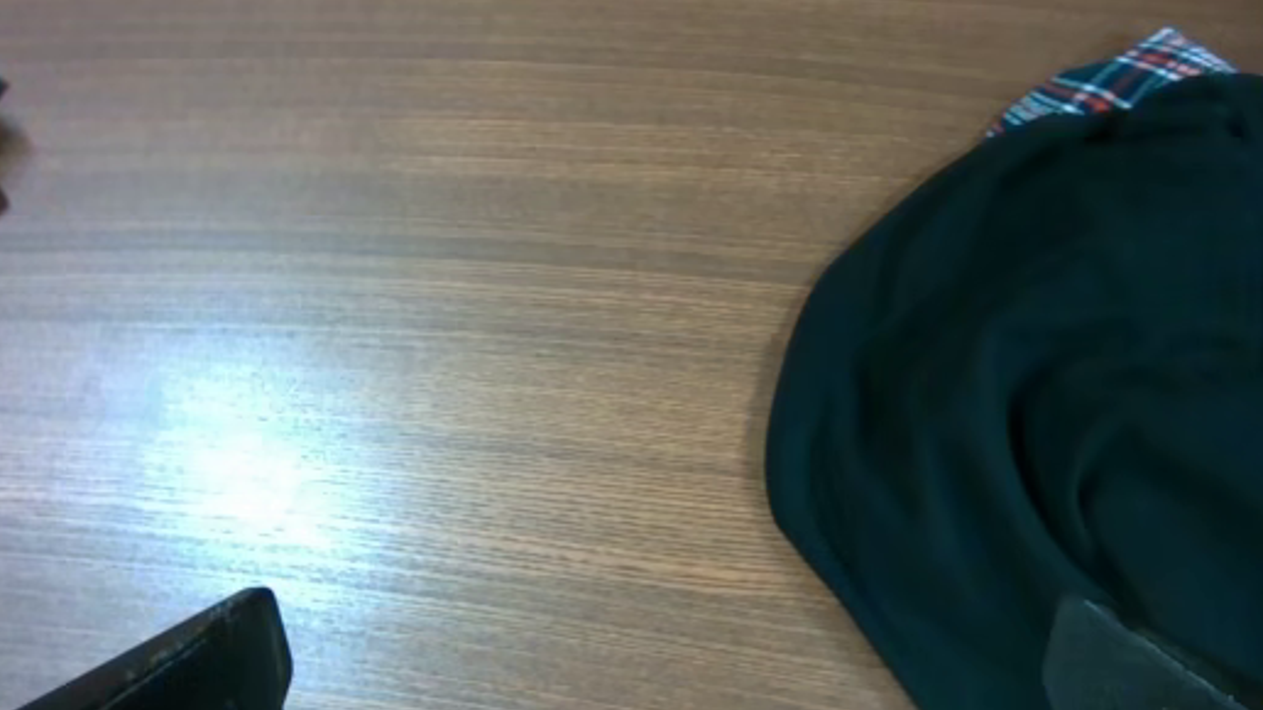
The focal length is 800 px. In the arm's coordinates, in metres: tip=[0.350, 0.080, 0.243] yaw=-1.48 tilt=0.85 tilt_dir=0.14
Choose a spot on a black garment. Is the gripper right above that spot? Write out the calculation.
Black garment: pixel (1114, 405)
Where the gripper would land: (714, 679)
Error right in the image ≈ 0.137 m
Error up in the image ≈ 0.085 m
Image right, in the arm's axes = (cos(yaw), sin(yaw)) = (cos(-1.48), sin(-1.48)) = (0.091, -0.996)
Image up, in the arm's axes = (-sin(yaw), cos(yaw)) = (0.996, 0.091)
Move = error right × image right + error up × image up = 0.137 × (0.091, -0.996) + 0.085 × (0.996, 0.091) = (0.097, -0.129) m
New position = tip + move = (0.350, 0.080) + (0.097, -0.129) = (0.447, -0.049) m
Length of the move = √(0.097² + (-0.129)²) = 0.161 m
Lined up (within 0.02 m)? 0.161 ≥ 0.02, so no
